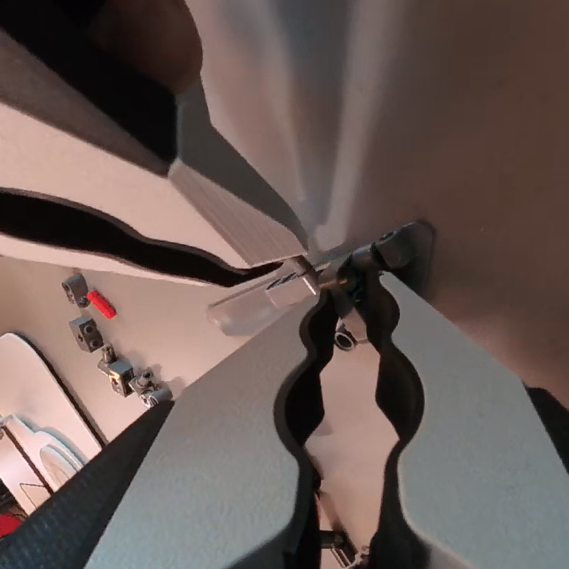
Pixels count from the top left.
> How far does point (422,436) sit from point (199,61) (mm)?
80
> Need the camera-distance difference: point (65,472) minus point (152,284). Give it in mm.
177
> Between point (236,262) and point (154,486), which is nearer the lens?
point (154,486)
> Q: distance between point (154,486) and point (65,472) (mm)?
378
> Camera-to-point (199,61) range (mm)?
113
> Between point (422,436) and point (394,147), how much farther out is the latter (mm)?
52
